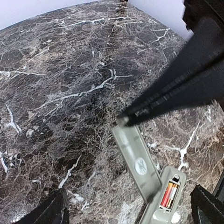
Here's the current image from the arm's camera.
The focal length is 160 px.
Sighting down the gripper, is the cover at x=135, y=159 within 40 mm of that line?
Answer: Yep.
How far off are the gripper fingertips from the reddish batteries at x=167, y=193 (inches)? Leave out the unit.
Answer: 6.9
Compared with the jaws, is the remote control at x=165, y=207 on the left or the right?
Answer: right
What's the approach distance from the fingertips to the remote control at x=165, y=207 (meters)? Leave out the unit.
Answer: 0.077
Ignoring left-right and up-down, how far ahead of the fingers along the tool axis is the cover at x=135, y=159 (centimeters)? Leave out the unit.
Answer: 1.6
